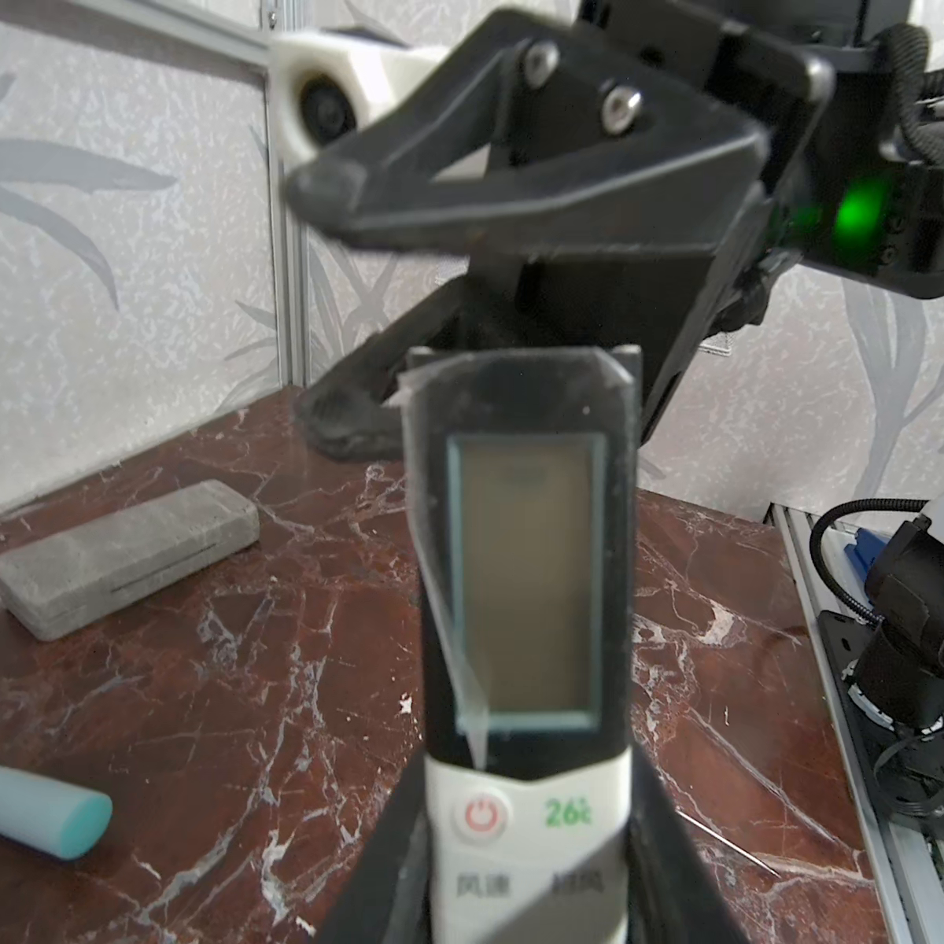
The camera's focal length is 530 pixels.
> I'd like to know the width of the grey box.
Looks like 0.071m.
